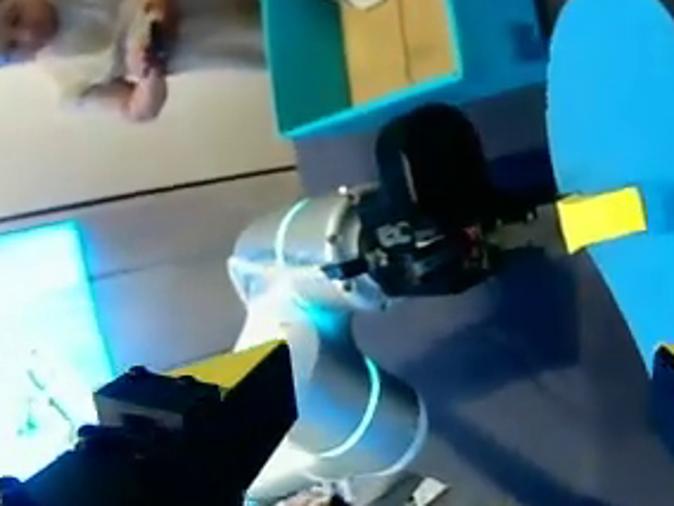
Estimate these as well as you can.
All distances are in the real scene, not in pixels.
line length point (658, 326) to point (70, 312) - 177.5 cm.
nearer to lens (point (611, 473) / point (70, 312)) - Point (611, 473).
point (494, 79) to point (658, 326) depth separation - 21.2 cm.
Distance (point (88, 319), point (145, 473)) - 179.2 cm.
